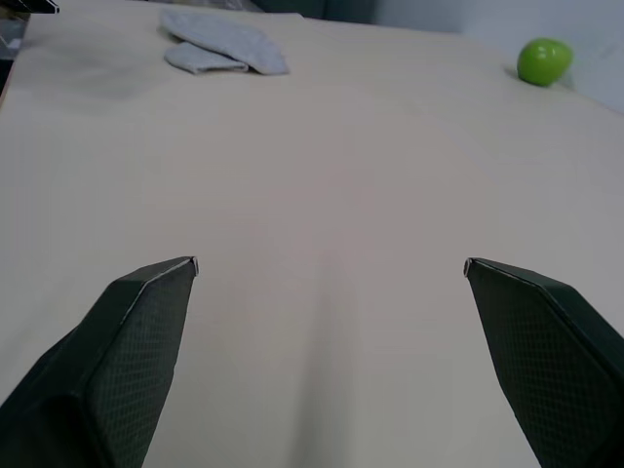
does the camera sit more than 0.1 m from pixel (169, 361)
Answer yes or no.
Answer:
no
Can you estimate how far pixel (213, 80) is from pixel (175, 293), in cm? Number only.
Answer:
35.7
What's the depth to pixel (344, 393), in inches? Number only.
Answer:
6.2
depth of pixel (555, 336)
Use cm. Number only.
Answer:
6.6
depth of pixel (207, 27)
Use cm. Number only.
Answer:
49.0
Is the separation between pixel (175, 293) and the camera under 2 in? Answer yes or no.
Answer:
no
